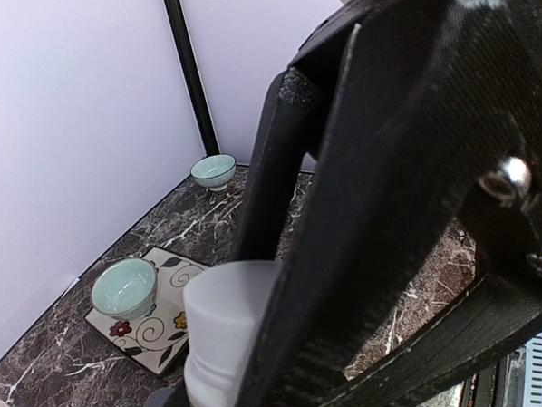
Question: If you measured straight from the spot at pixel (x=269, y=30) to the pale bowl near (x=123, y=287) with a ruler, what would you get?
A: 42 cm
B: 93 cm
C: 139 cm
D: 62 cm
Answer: D

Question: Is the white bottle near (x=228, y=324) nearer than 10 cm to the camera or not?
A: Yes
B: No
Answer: A

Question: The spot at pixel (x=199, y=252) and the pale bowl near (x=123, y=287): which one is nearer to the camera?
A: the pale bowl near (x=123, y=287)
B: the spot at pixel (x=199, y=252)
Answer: A

